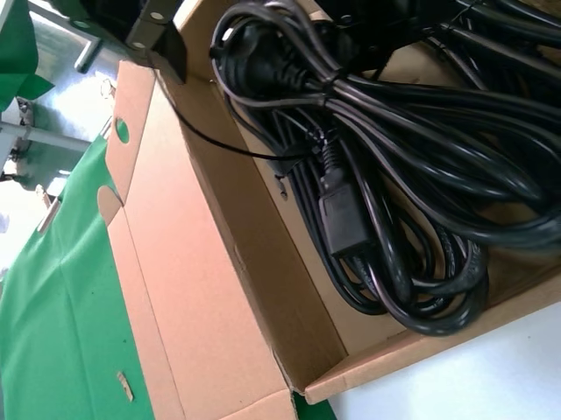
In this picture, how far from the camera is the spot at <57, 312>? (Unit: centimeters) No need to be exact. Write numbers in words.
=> forty-six centimetres
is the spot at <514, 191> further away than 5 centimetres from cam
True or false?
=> true
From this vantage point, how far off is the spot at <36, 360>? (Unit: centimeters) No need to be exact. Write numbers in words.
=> forty-nine centimetres
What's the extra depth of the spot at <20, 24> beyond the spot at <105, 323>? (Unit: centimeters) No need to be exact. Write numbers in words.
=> seventy-seven centimetres
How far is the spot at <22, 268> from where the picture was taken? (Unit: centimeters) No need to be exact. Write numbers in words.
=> fifty-five centimetres
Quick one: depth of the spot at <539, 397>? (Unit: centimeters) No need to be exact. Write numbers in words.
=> fifteen centimetres
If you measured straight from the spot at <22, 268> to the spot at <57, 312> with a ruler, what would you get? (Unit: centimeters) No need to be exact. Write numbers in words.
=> fifteen centimetres
